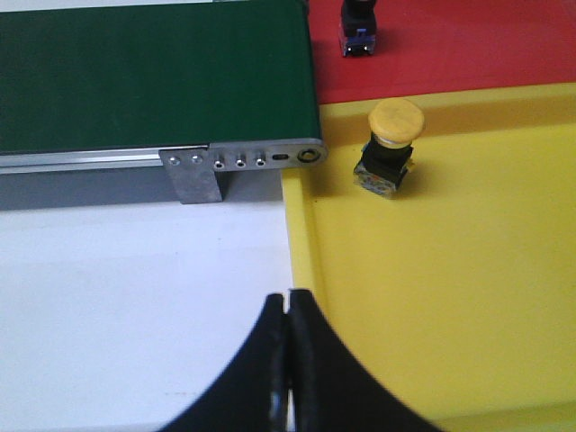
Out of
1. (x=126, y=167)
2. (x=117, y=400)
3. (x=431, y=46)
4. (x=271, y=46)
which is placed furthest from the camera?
(x=431, y=46)

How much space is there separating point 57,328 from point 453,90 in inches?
14.08

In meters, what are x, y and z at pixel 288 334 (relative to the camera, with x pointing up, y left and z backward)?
(-0.026, -0.001, -0.091)

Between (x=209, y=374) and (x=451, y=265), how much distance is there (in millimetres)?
185

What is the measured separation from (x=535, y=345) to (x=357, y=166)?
17.0cm

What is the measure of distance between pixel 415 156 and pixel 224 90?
0.167 m

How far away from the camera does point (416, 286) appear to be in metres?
0.316

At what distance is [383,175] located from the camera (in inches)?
13.05

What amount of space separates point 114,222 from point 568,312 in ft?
1.098

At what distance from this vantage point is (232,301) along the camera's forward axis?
0.316m

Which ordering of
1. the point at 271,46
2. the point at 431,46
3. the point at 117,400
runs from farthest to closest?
the point at 431,46 → the point at 271,46 → the point at 117,400

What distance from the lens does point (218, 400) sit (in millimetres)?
68

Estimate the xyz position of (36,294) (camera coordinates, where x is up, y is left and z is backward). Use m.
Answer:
(-0.064, 0.179, -0.321)

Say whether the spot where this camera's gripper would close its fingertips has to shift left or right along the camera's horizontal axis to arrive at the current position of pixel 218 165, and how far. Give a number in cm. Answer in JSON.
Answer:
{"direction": "left", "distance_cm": 5.0}

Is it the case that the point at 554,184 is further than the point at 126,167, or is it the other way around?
the point at 554,184

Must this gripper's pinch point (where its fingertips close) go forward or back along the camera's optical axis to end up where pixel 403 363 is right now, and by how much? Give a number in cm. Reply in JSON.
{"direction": "forward", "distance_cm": 17.4}

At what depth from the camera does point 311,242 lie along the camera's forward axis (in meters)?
0.310

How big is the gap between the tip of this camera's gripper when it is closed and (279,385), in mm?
44

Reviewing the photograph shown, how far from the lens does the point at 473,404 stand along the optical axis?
0.277m

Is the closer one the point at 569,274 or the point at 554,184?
the point at 569,274

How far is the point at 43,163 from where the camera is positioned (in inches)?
11.97

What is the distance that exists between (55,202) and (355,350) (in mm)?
260

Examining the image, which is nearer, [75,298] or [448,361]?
[448,361]

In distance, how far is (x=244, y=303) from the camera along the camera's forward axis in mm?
315

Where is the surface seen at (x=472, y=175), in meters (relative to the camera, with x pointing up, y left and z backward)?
(0.024, -0.152, -0.362)

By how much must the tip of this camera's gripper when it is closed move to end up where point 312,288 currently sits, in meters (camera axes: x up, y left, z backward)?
(-0.022, -0.015, -0.171)

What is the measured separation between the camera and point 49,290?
0.323m
